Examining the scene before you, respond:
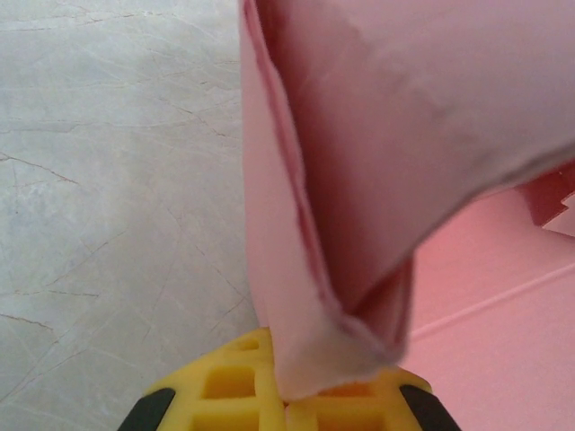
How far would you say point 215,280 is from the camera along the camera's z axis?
0.432 feet

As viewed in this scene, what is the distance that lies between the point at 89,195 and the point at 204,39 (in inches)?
3.77

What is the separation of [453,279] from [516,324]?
0.098 ft

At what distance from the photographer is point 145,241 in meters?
0.134

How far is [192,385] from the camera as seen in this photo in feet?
0.209

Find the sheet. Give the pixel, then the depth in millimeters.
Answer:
(503, 278), 146 millimeters

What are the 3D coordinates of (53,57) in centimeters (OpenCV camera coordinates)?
(-10.4, -7.2, 15.9)

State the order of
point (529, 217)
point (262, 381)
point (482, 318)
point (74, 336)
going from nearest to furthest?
point (262, 381) < point (74, 336) < point (482, 318) < point (529, 217)

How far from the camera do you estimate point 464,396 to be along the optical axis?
0.417ft

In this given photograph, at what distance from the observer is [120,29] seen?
0.559 ft

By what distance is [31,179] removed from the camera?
0.448 feet

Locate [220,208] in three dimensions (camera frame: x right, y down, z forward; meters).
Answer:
(-0.025, -0.003, 0.143)

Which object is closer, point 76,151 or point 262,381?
point 262,381

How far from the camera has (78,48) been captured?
0.163m

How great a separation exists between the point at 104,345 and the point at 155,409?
0.074 m

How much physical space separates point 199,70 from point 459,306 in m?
0.155

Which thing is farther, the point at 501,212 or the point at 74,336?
the point at 501,212

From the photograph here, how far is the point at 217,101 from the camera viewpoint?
6.38 inches
